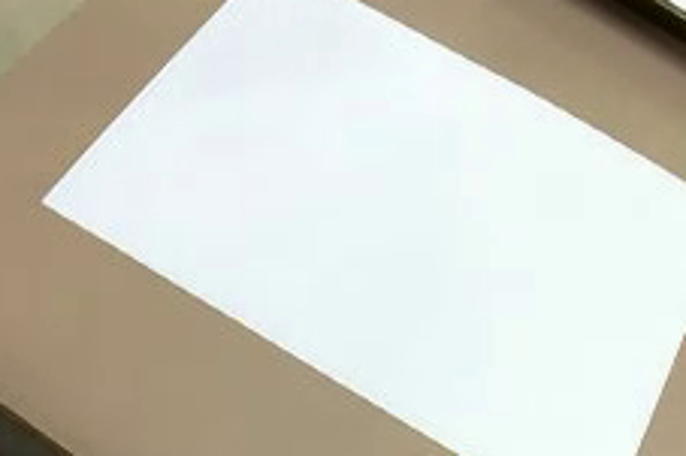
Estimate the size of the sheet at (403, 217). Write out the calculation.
Physical span ≈ 29.8 cm
Endpoints: (162, 72), (667, 376)
Apparent span = √((667 − 162)² + (376 − 72)²) = 589 px
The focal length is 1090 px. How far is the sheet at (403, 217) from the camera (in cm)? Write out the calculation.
Depth = focal length × physical span / apparent span = 1090 × 29.8 / 589 = 55.1 cm
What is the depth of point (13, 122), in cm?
51.9
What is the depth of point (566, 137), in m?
0.57
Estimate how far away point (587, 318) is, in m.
0.52
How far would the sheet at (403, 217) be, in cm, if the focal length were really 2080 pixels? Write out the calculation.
Depth = focal length × physical span / apparent span = 2080 × 29.8 / 589 = 105.2 cm
